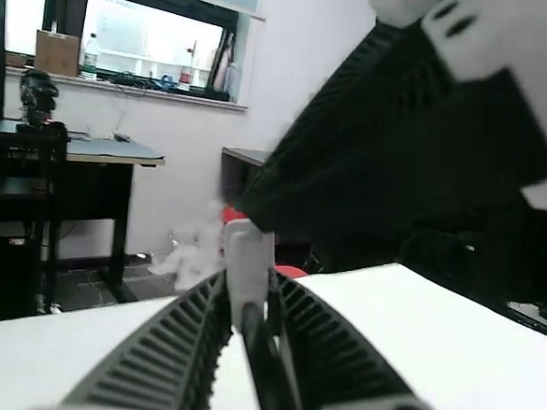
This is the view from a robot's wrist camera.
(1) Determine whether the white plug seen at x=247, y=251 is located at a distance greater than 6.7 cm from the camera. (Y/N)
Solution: Y
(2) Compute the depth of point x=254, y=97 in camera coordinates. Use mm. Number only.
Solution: 2569
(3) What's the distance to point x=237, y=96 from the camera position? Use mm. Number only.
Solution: 2510
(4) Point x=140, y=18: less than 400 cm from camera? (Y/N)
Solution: Y
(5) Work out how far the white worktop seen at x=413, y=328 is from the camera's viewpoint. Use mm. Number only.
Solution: 532
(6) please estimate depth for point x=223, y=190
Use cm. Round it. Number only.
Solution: 258
